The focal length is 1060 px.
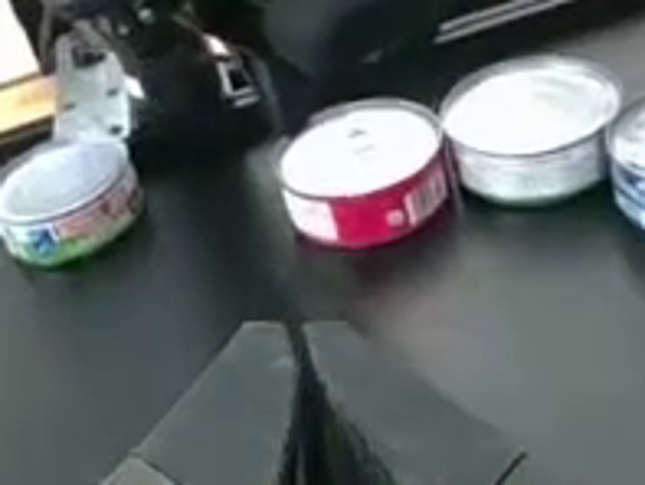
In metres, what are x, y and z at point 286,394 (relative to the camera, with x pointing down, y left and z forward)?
(0.012, 0.003, 0.087)

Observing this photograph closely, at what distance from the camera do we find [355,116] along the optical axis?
0.556m

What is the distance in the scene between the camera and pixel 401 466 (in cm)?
7.5

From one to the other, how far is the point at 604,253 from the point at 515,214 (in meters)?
0.050

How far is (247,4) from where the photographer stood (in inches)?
17.28

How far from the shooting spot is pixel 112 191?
0.565 meters

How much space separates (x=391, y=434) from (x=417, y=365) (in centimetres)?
37.3

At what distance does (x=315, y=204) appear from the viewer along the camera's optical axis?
0.512 m

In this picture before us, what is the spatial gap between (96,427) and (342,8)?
0.212 metres

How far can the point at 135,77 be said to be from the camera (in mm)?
629

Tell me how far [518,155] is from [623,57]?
0.465 feet

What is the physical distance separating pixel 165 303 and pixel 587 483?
222 millimetres

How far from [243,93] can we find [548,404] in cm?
30.3

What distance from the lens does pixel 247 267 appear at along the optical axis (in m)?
0.531

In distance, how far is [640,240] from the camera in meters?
0.481

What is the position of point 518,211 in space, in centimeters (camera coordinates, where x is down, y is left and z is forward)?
(-1.5, -9.1, 51.5)

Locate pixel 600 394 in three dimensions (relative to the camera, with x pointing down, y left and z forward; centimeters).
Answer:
(5.6, -10.3, 41.7)

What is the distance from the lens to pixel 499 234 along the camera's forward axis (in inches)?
19.88
